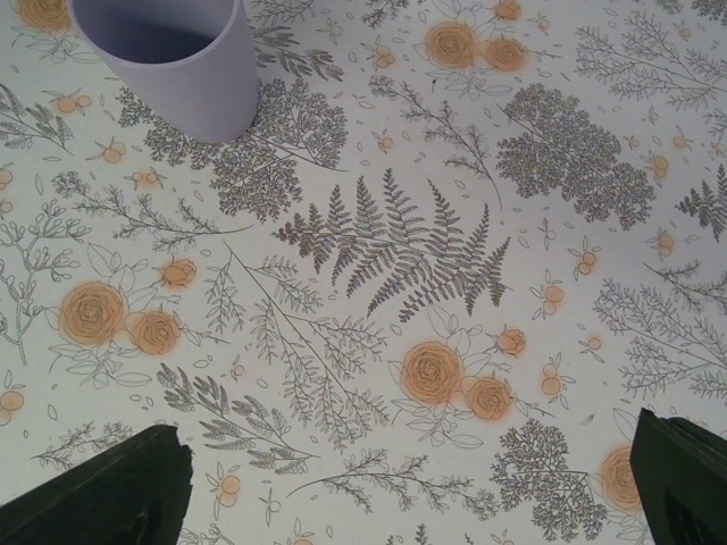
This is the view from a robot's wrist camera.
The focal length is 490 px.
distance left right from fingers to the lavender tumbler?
Left by 15.6 cm
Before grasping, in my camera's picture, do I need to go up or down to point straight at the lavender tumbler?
Up
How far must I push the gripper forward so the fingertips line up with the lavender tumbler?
25.6 cm
